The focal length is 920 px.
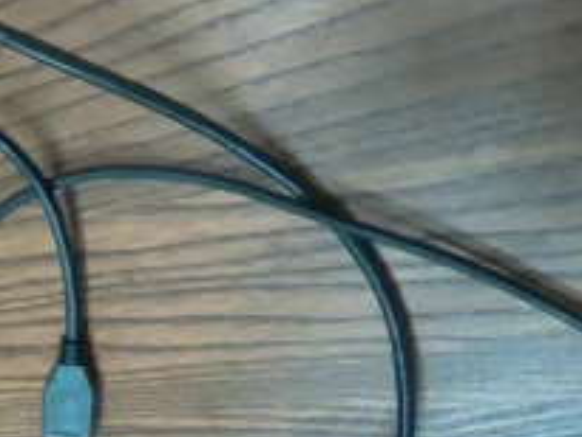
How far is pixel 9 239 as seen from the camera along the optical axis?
284 mm

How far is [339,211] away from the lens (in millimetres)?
250

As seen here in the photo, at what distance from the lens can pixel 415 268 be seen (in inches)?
9.83

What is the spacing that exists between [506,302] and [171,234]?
0.313 feet

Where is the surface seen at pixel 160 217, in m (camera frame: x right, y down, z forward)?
(-0.038, -0.001, 0.266)

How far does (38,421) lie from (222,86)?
0.137 metres

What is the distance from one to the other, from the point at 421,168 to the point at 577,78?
44 millimetres

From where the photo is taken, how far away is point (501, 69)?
0.737 ft

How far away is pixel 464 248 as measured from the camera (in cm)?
24.4

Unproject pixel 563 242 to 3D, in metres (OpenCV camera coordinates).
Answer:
(0.069, 0.006, 0.236)

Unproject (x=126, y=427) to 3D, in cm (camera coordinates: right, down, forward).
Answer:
(-5.3, 6.7, 29.8)

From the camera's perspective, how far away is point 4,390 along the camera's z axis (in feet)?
1.005

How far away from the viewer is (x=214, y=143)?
0.253m

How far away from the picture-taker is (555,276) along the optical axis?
0.786ft

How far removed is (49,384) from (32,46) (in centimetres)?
10.9

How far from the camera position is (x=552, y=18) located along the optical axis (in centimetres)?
21.7

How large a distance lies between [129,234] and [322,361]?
67 millimetres

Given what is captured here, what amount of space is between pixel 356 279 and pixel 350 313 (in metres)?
0.011
